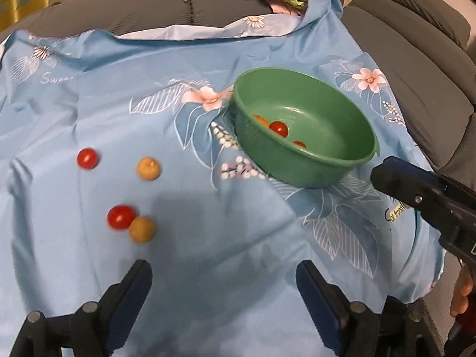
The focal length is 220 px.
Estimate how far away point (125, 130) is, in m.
0.26
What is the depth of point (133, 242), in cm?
19.8
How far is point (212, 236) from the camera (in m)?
0.21
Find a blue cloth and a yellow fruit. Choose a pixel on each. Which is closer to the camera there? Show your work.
Blue cloth: pixel (222, 342), depth ≈ 15.9 cm
Yellow fruit: pixel (141, 228), depth ≈ 18.8 cm
Comparison: 15.9 < 18.8
Closer to the camera: blue cloth
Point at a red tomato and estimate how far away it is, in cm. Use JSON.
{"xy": [120, 217], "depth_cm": 19.0}
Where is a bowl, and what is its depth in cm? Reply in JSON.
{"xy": [339, 138], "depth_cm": 31.6}
